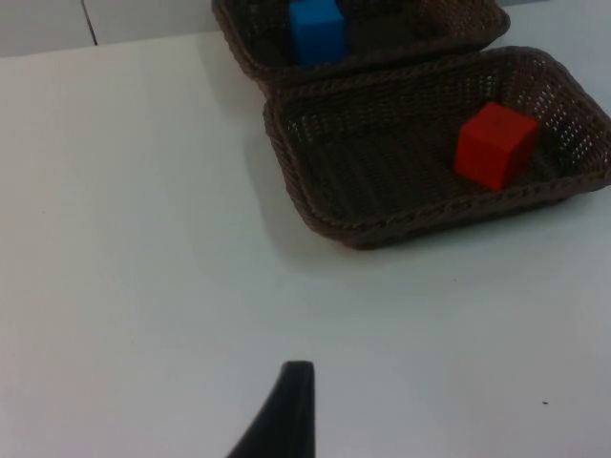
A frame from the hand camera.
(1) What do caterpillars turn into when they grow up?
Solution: Caterpillars turn into butterflies or moths.
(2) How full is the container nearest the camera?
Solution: Mostly empty
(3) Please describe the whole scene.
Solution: Two dark brown woven baskets sit next to each other on a white surface, one holding a red block and the other a blue block. Most of the surface in front of them is empty. A dark shape, probably part of the gripper, sticks in from the bottom edge.
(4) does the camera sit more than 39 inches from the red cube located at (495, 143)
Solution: No.
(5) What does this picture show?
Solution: It shows two brown woven baskets on a white surface, with a red block in one and a blue block in the other.
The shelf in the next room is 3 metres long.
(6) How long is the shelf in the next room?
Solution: The shelf in the next room is 3 metres long.
